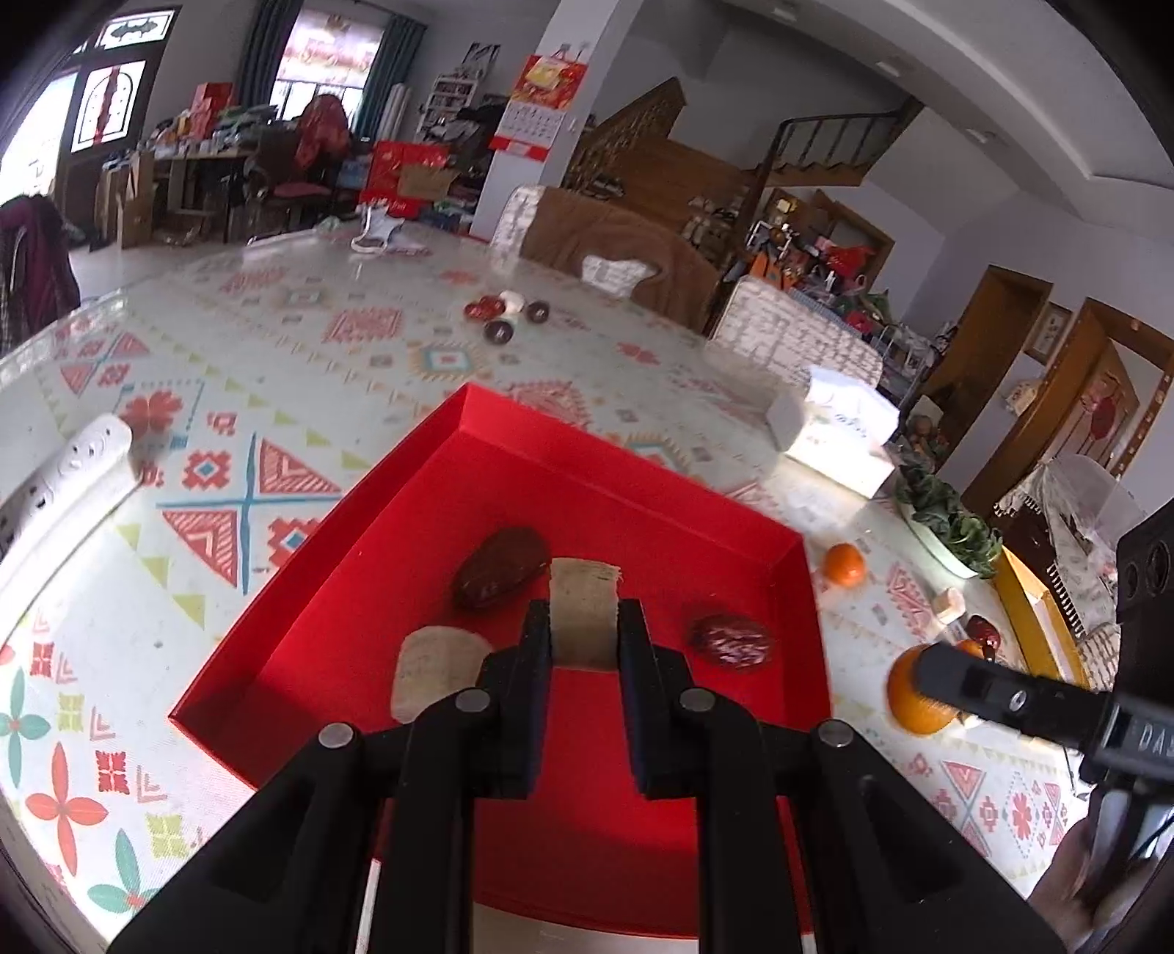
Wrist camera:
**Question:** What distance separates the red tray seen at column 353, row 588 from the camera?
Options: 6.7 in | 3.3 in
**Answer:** 6.7 in

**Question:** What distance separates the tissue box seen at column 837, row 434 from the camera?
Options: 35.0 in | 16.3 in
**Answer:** 16.3 in

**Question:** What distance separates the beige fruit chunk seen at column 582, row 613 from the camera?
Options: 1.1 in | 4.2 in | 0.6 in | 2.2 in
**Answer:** 4.2 in

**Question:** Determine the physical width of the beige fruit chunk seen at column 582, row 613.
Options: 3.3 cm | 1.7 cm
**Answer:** 1.7 cm

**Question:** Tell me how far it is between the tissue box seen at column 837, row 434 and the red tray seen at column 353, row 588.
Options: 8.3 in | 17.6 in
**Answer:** 17.6 in

